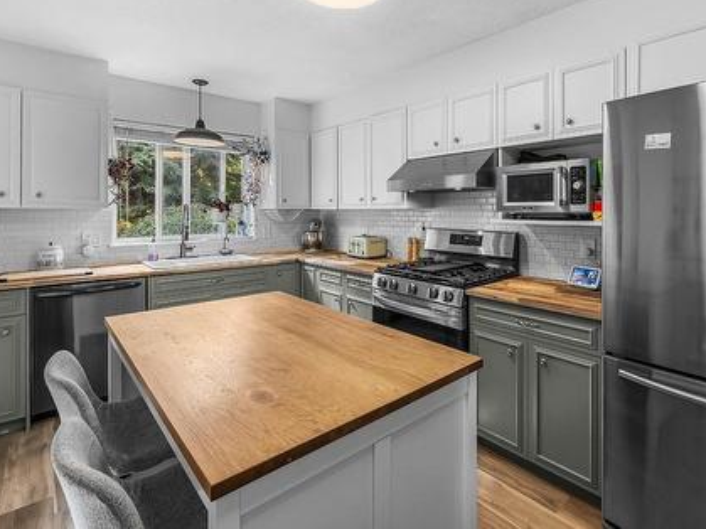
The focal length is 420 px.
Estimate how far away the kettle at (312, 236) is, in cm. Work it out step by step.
Endpoints: (313, 219), (312, 251)
Real size: about 36.1 cm
Size in pixels = sqrt((313 - 312)^2 + (251 - 219)^2) = 32 px
Depth = focal length * real size / size in pixels = 420 * 36.1 / 32 = 473.8 cm
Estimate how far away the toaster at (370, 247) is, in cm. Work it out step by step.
Endpoints: (347, 246), (388, 246)
Real size: about 38.0 cm
Size in pixels = 388 - 347 = 41 px
Depth = focal length * real size / size in pixels = 420 * 38.0 / 41 = 389.3 cm
